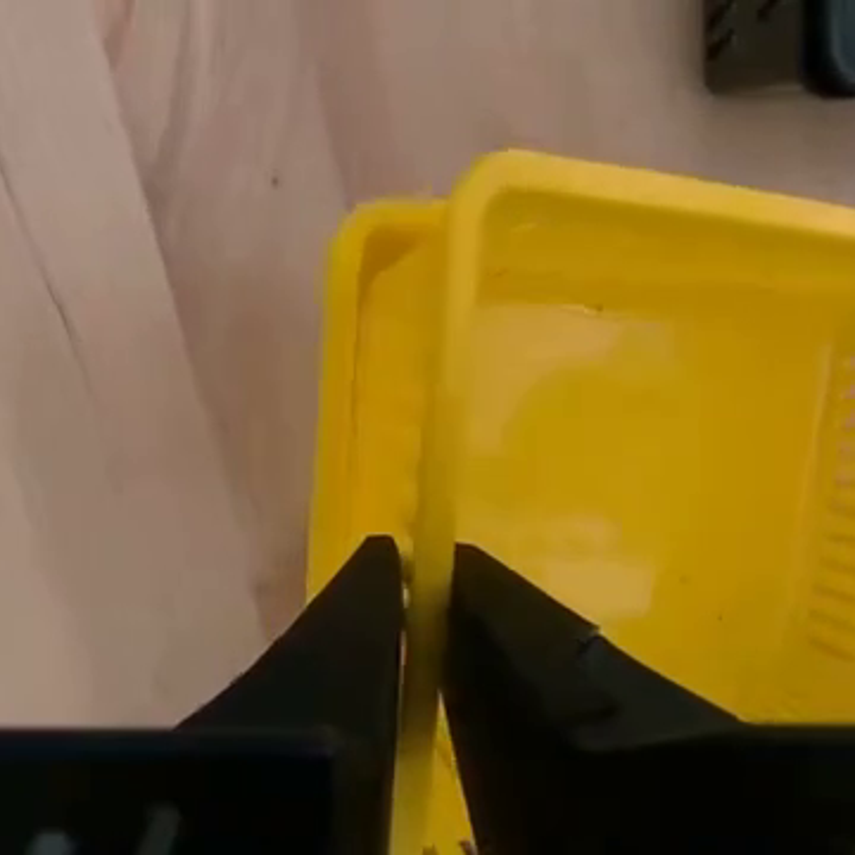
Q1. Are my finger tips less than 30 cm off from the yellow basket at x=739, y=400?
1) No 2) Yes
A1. 2)

